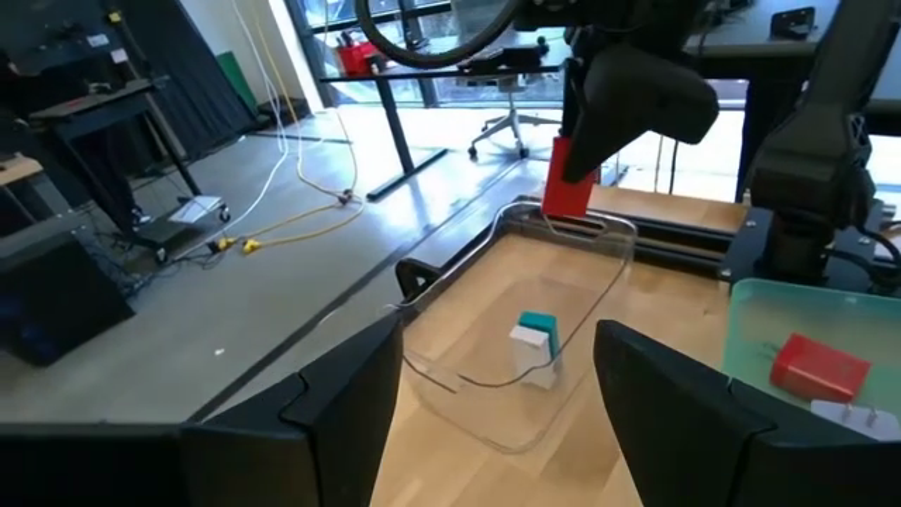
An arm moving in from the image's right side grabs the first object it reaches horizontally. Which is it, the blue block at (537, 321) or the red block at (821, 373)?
the red block
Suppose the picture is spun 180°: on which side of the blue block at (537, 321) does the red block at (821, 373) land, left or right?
left
